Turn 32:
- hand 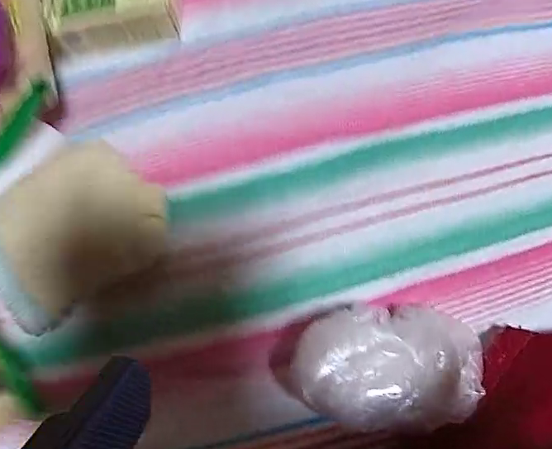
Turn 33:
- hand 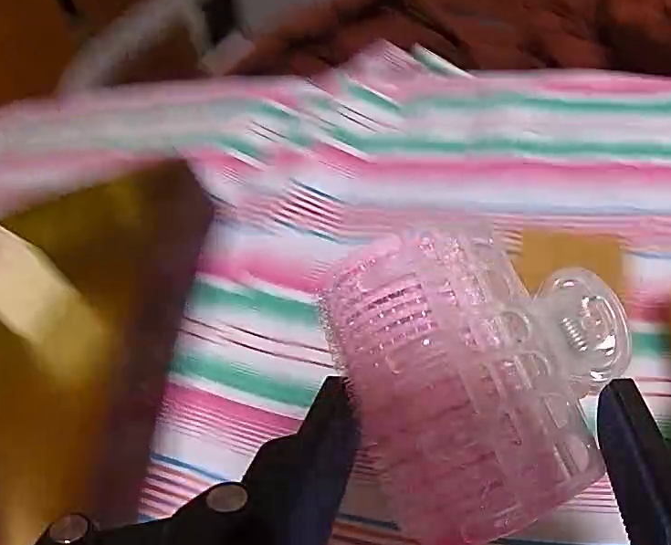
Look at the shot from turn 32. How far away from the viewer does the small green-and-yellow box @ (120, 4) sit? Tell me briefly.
Somewhere near 22.1 centimeters.
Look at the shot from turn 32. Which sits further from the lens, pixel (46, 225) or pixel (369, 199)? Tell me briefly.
That would be pixel (369, 199).
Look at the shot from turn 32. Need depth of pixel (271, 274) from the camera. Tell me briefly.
20.6 centimeters or so.
